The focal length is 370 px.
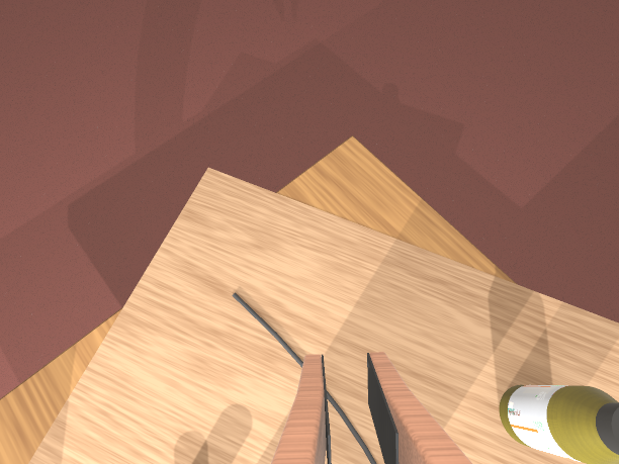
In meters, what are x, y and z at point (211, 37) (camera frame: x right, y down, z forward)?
(-0.380, -0.757, 1.430)

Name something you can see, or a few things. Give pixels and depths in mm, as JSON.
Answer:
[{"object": "bottle", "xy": [567, 422], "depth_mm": 247}]

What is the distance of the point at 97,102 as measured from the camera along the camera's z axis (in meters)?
1.307

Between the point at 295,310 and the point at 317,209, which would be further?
the point at 317,209

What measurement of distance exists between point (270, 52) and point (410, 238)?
4.119ft

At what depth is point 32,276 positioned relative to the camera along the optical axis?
1.066 m

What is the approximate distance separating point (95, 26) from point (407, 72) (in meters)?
1.232

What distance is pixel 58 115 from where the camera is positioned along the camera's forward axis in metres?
1.283

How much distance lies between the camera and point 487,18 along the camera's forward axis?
1.480 metres

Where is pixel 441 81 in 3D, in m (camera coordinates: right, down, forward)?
(0.484, -0.552, 1.356)

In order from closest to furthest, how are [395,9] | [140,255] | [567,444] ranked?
[567,444], [140,255], [395,9]

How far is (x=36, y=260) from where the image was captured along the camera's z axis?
1.085 meters

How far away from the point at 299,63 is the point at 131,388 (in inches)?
51.74

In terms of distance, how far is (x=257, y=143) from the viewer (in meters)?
1.248

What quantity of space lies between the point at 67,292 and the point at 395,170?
106.1 centimetres

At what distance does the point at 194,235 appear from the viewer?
0.387 meters

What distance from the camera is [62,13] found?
4.837 ft

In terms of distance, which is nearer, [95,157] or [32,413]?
[32,413]
